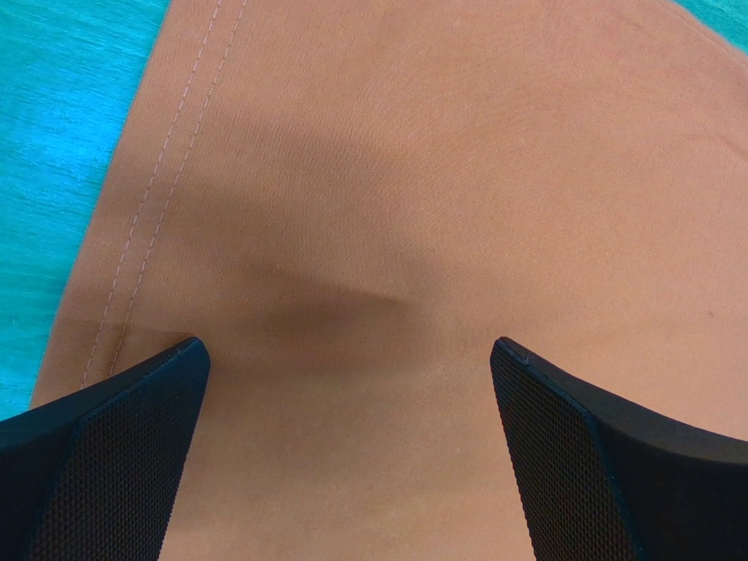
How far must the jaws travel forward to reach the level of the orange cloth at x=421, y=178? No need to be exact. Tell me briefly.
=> 0.05m.
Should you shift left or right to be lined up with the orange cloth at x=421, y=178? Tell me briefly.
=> I'm going with right.
